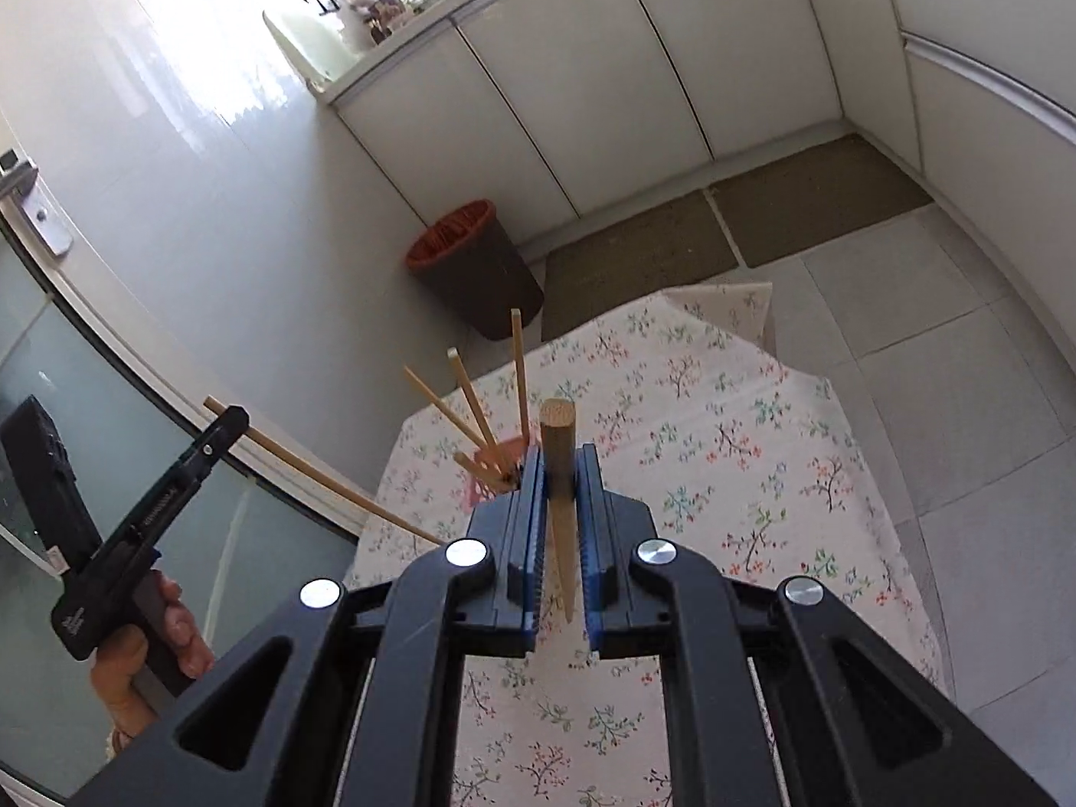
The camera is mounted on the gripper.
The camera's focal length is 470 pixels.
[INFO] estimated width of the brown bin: 22.4 centimeters
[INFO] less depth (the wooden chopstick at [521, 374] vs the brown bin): the wooden chopstick
